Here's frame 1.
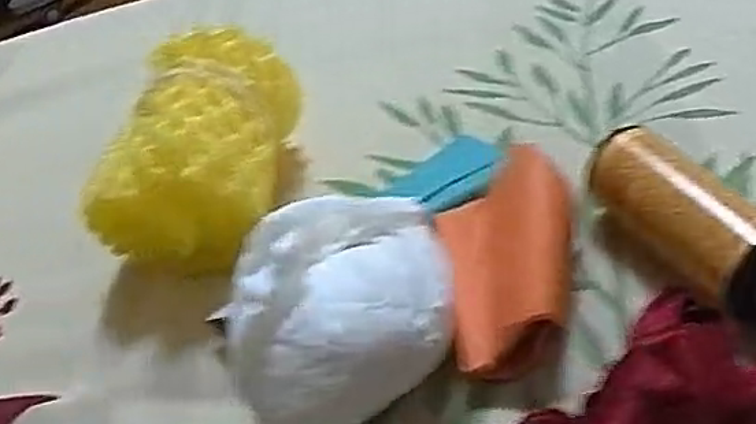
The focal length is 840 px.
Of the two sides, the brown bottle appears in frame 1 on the right.
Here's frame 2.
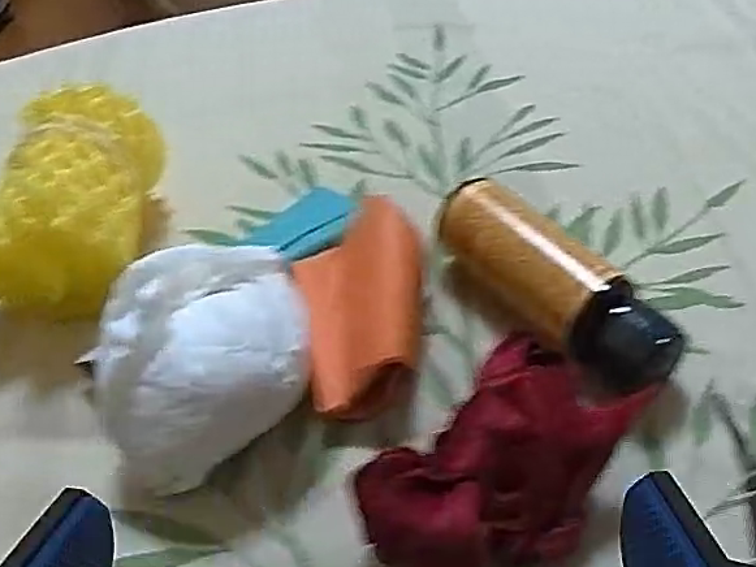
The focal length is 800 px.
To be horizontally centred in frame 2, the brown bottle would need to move left.
